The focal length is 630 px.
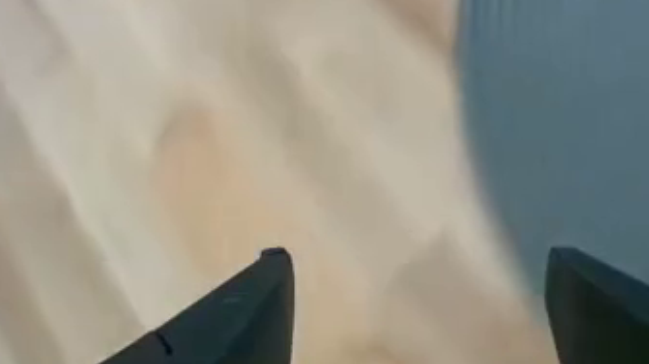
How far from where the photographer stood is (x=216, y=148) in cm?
29.4

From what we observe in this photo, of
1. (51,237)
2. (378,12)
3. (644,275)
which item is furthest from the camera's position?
(51,237)

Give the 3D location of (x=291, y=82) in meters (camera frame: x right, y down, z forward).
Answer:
(-0.014, -0.044, 0.281)

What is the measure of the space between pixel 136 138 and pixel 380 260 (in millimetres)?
141

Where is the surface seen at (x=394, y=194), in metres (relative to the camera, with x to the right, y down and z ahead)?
(0.028, 0.005, 0.252)

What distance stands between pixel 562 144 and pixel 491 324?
2.78 inches

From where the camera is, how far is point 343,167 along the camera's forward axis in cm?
26.4

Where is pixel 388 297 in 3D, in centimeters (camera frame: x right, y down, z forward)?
(2.5, 4.5, 24.6)

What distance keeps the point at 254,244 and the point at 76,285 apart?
0.102m

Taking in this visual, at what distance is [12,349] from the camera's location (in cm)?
33.0

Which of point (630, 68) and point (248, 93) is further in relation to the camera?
point (248, 93)

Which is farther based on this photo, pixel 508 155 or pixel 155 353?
pixel 508 155

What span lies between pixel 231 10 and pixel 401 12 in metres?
0.086

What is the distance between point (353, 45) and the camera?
0.888 feet

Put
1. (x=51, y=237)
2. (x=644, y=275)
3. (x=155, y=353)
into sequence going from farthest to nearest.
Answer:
(x=51, y=237) → (x=644, y=275) → (x=155, y=353)

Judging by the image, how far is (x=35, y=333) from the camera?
32.5 cm

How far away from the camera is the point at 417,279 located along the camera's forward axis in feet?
0.795

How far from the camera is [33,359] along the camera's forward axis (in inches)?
12.72

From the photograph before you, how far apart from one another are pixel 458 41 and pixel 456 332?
0.113m

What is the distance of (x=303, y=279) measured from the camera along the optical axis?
264 millimetres

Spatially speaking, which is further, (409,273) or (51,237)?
(51,237)

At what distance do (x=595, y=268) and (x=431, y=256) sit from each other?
0.148 m

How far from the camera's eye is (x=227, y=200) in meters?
0.287
